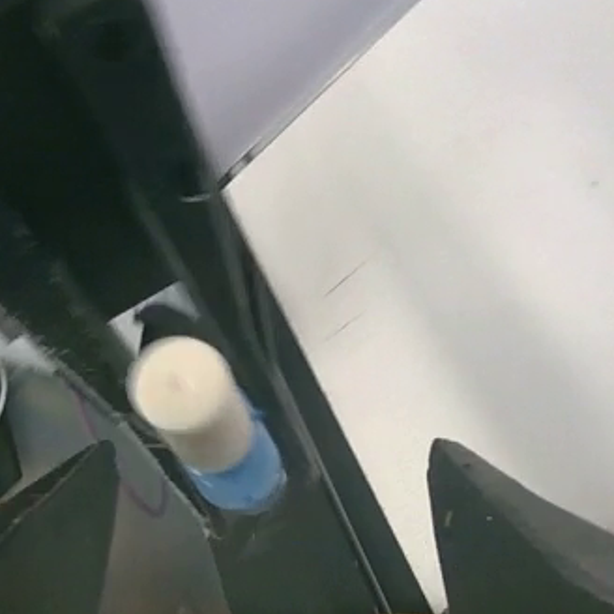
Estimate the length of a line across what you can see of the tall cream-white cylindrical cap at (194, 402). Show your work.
Actual size: about 1.5 cm
Opposite edges: (160, 433), (231, 370)
Size in pixels = sqrt((231 - 160)^2 + (433 - 370)^2) = 95 px
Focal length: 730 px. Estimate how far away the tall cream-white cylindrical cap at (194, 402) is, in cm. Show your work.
Depth = focal length * actual size / size in pixels = 730 * 1.5 / 95 = 11.5 cm
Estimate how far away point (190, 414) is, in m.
0.112
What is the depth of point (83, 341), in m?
0.169
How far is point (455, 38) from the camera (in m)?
0.666
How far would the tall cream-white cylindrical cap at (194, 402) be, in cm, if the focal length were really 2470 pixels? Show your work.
Depth = focal length * actual size / size in pixels = 2470 * 1.5 / 95 = 39.0 cm
